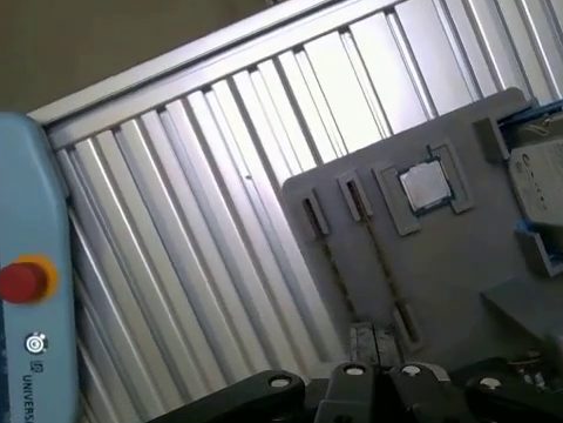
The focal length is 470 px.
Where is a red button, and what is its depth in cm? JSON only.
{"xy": [21, 281], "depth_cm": 32.6}
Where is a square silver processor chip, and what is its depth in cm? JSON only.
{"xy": [425, 182], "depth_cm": 35.7}
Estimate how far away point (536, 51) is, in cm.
37.4
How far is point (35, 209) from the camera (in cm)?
34.1
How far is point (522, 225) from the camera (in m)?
0.369
